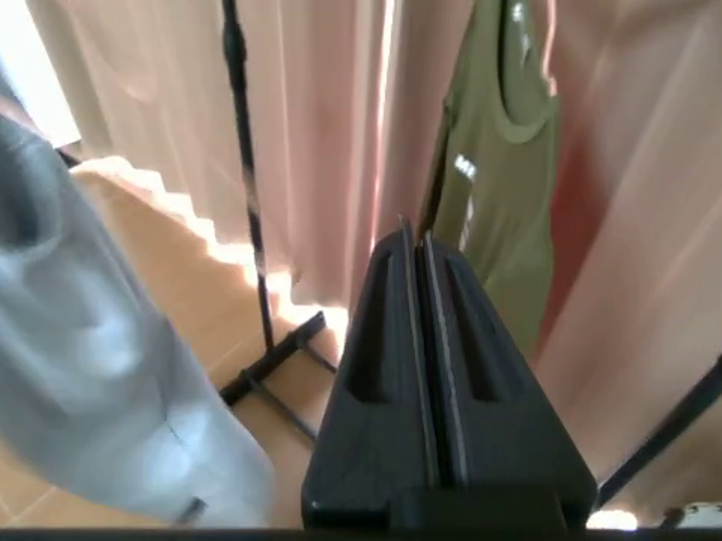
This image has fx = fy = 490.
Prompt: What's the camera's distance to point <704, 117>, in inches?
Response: ~19.8 inches

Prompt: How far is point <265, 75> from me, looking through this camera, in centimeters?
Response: ~90.1 centimeters

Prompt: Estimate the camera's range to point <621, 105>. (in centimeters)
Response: ~54.3 centimeters

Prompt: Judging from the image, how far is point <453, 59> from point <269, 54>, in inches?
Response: ~15.1 inches

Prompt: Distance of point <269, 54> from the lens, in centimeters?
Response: ~86.5 centimeters

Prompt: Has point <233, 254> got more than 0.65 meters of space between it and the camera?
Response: yep

